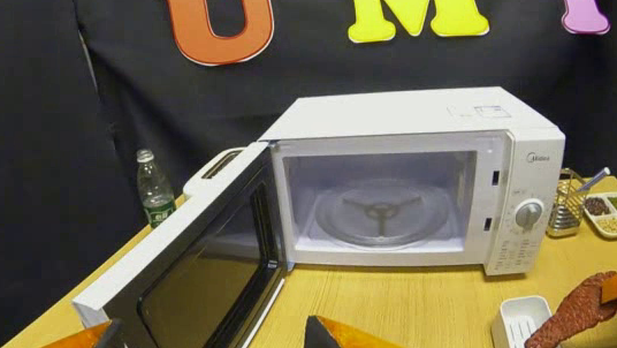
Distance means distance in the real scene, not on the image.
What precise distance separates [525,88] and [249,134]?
69.7cm

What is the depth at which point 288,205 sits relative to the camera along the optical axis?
1.643 ft

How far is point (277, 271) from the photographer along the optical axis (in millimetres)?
509

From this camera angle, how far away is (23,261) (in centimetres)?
68.9

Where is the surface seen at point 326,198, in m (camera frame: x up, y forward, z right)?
(-0.049, 0.646, 0.032)

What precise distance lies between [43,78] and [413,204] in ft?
2.871

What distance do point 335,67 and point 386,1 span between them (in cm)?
21.5

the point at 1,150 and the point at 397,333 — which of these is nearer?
the point at 397,333

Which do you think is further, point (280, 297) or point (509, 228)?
point (280, 297)

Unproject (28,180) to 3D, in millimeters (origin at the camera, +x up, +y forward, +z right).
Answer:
(-22, 691, -661)

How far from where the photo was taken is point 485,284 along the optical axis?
1.534 feet

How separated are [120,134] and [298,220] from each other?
0.613 m

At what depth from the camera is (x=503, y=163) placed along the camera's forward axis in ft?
1.363

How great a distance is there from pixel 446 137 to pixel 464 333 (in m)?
0.270

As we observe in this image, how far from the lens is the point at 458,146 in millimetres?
421

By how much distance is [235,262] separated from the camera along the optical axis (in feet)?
1.322

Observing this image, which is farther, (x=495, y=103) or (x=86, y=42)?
(x=86, y=42)

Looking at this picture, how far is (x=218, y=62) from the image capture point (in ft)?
2.683

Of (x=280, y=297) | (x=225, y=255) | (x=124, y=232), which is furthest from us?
(x=124, y=232)

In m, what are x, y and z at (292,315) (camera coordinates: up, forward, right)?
(-0.215, 0.463, -0.013)

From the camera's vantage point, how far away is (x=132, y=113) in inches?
34.24

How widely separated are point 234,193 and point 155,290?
6.11 inches

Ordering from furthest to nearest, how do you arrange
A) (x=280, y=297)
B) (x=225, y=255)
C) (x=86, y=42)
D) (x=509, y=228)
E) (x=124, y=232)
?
(x=124, y=232), (x=86, y=42), (x=280, y=297), (x=509, y=228), (x=225, y=255)
